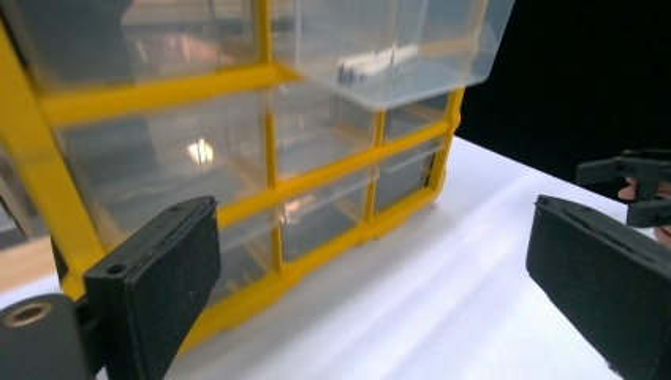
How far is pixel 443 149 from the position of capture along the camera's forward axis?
1.416ft

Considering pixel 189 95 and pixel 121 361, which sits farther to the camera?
pixel 189 95

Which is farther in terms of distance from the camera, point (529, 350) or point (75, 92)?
point (529, 350)

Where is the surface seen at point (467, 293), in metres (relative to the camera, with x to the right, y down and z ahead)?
(0.134, 0.105, 0.349)

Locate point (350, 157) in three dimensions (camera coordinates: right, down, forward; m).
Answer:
(0.014, -0.031, 0.324)

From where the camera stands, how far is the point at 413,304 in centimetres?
33.4

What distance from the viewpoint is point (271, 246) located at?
30.6 centimetres

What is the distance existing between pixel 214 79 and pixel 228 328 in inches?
8.38

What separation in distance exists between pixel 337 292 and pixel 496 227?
235 mm

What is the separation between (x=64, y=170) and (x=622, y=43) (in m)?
1.217

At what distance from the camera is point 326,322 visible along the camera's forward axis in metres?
0.313

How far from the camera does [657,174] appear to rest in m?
0.356

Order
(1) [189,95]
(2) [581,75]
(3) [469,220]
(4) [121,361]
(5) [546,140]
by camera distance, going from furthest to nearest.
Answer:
(5) [546,140], (2) [581,75], (3) [469,220], (1) [189,95], (4) [121,361]

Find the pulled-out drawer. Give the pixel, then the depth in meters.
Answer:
(396, 48), 0.160 meters

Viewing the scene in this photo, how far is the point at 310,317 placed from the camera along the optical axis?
1.037 ft

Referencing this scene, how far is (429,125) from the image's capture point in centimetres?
39.6

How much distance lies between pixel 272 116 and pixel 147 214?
10.2 centimetres

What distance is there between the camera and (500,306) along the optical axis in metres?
0.339
